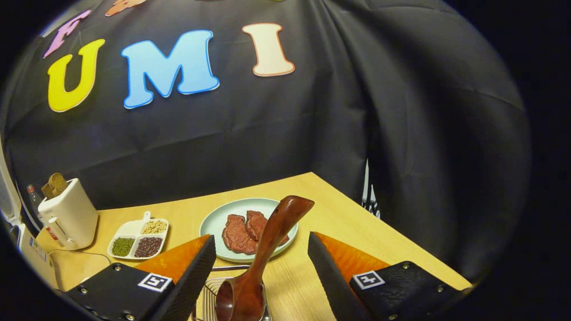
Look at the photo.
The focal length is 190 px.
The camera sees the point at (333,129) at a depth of six hundred sixty-four millimetres.
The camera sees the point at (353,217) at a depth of three hundred fifty-three millimetres.
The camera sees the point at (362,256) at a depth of ninety-seven millimetres.
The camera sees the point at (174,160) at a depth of five hundred fifteen millimetres.
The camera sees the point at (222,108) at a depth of five hundred thirty-eight millimetres.
